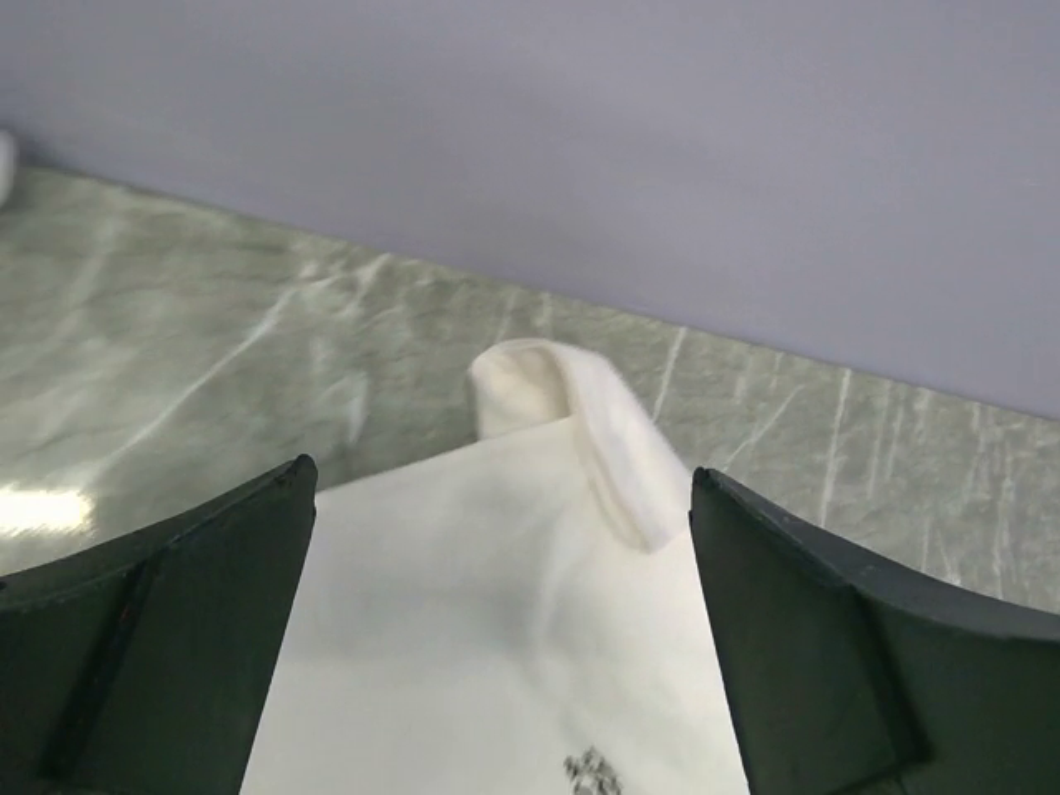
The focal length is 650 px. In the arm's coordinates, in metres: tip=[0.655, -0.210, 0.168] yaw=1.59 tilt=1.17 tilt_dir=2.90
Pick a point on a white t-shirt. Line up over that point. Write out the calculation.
White t-shirt: at (499, 630)
Where the gripper would land: (338, 505)
Error right in the image ≈ 0.079 m
Error up in the image ≈ -0.055 m
Image right, in the arm's axes = (cos(yaw), sin(yaw)) = (cos(1.59), sin(1.59)) = (-0.019, 1.000)
Image up, in the arm's axes = (-sin(yaw), cos(yaw)) = (-1.000, -0.019)
Move = error right × image right + error up × image up = 0.079 × (-0.019, 1.000) + (-0.055) × (-1.000, -0.019) = (0.053, 0.080) m
Goal = tip + move = (0.655, -0.210) + (0.053, 0.080) = (0.708, -0.130) m
Distance to move = √(0.053² + 0.080²) = 0.096 m
Already lined up (within 0.02 m)? 0.096 ≥ 0.02, so no
